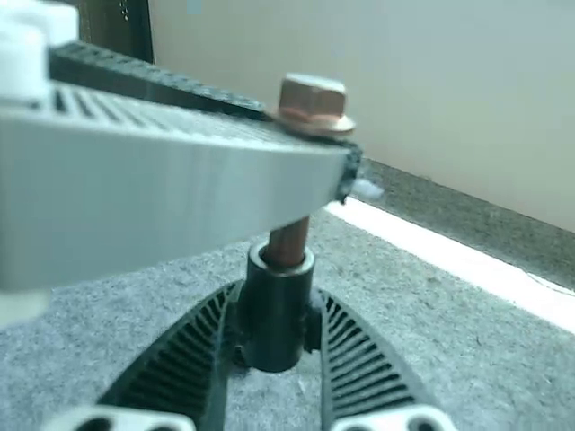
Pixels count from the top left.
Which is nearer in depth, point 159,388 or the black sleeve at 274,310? point 159,388
